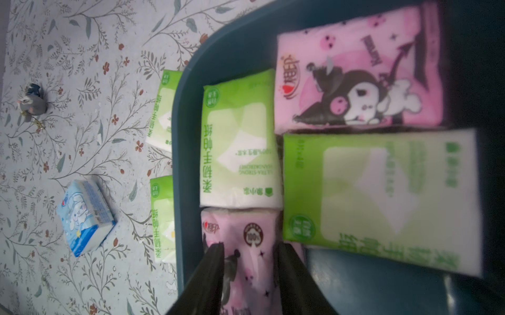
Do you know how far the fingertips are from the pink pack at (232,224)?
Answer:
1.9 cm
